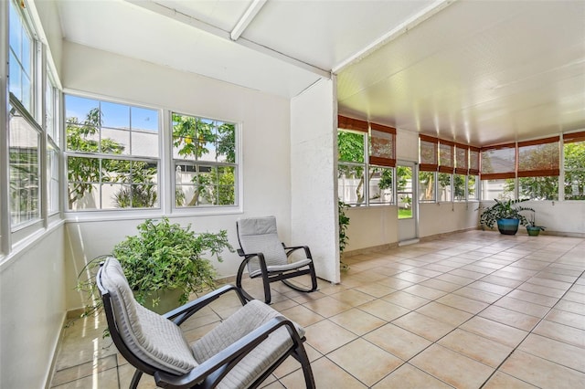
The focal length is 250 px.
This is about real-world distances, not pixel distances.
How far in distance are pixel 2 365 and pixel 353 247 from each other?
4773mm

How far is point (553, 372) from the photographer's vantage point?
1717mm

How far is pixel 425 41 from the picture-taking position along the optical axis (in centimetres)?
268

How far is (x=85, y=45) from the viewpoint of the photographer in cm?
272

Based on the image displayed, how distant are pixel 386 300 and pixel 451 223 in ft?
19.1

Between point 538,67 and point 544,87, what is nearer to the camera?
point 538,67

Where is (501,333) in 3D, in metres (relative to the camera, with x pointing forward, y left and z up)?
(2.19, -1.79, -1.20)

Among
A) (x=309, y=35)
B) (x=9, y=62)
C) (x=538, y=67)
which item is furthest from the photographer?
(x=538, y=67)

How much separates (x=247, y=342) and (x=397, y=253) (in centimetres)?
469

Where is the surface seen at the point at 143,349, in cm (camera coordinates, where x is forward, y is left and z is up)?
(104, 61, -63)

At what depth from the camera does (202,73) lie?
3379 mm

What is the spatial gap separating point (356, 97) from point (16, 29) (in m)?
3.88

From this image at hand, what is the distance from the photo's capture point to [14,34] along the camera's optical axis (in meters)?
1.45

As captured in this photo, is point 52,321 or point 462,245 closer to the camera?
point 52,321

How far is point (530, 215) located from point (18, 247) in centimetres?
1046

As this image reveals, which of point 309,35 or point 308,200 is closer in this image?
point 309,35

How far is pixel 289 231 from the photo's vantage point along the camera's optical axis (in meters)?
4.16

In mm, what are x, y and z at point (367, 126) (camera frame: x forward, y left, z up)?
(5375, -1591, 1436)

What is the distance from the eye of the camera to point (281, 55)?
2.97 meters

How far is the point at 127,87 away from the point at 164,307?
249 cm

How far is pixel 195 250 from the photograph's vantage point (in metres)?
2.26

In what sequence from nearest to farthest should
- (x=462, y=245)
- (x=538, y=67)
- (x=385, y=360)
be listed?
1. (x=385, y=360)
2. (x=538, y=67)
3. (x=462, y=245)

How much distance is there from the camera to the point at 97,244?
2732 mm
